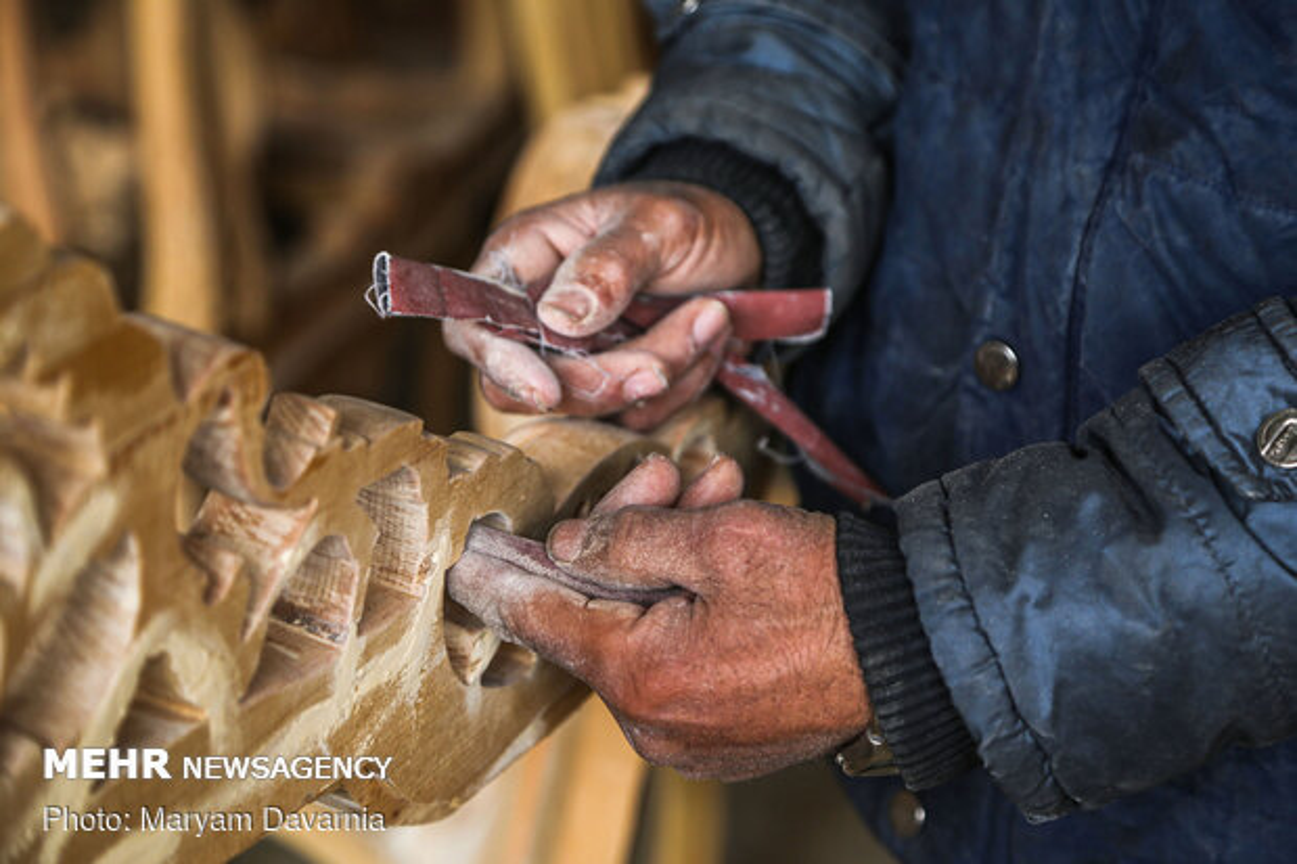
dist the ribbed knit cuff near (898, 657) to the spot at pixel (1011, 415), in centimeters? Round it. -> Roughly 17 cm.
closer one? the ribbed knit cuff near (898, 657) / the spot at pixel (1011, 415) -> The ribbed knit cuff near (898, 657).
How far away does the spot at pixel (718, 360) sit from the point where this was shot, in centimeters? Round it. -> Roughly 83 cm.
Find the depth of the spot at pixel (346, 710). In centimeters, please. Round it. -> Roughly 66 cm.
